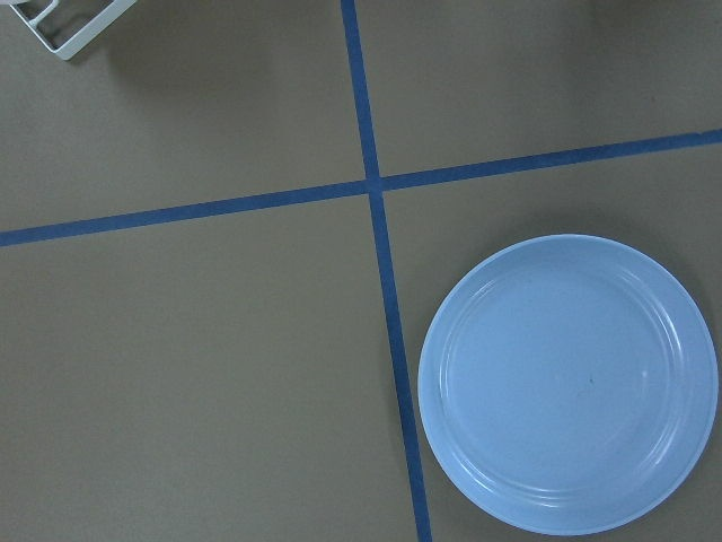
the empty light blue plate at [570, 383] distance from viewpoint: 37.6 centimetres.
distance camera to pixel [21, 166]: 37.2 centimetres.
